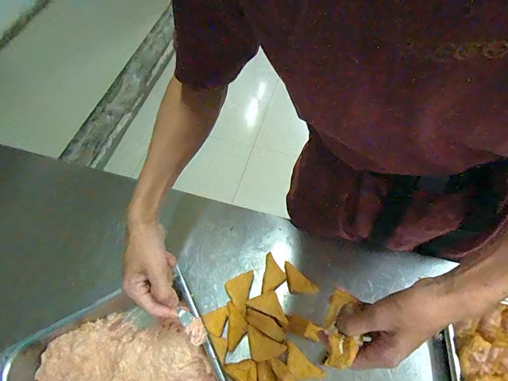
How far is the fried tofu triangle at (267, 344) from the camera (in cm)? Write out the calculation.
Edges: (247, 326), (286, 349)
Real span ≈ 7.7 cm
Span in pixels = √((286 − 247)² + (349 − 326)²) = 45 px
Focal length ≈ 300 px
Distance = focal length × real span / span in pixels = 300 × 7.7 / 45 = 51.3 cm
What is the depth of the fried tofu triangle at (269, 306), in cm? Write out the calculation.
Edges: (247, 301), (287, 324)
Real span ≈ 8.3 cm
Span in pixels = √((287 − 247)² + (324 − 301)²) = 46 px
Distance = focal length × real span / span in pixels = 300 × 8.3 / 46 = 54.1 cm
